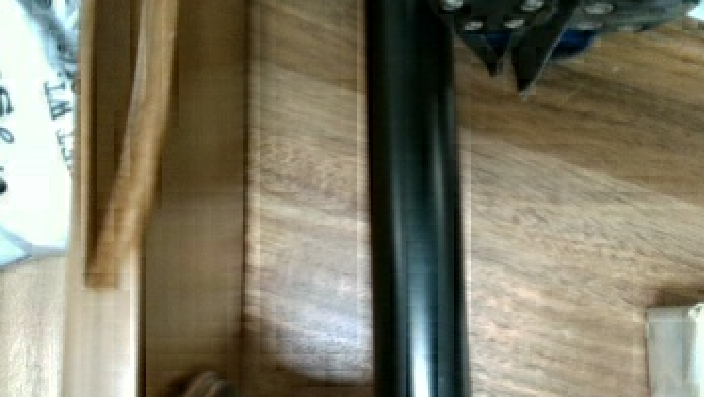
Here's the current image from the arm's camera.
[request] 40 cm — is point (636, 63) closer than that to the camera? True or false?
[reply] true
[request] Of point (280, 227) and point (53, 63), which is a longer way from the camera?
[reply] point (280, 227)
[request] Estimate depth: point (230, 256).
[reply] 18.4 cm
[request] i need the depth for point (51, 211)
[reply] 15.2 cm
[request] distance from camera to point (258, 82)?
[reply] 21.2 cm
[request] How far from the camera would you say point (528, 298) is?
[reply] 19.9 cm
